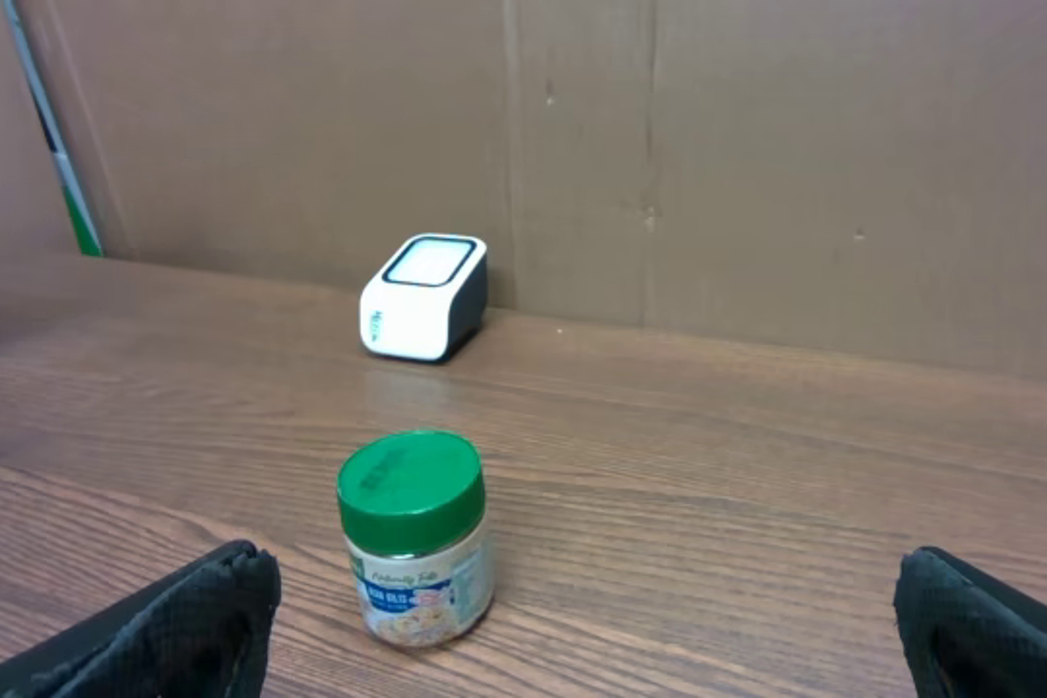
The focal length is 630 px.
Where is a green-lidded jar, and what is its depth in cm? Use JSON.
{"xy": [413, 507], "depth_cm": 26.9}
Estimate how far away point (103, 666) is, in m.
0.062
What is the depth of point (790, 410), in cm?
50.7
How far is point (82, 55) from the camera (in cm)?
78.1
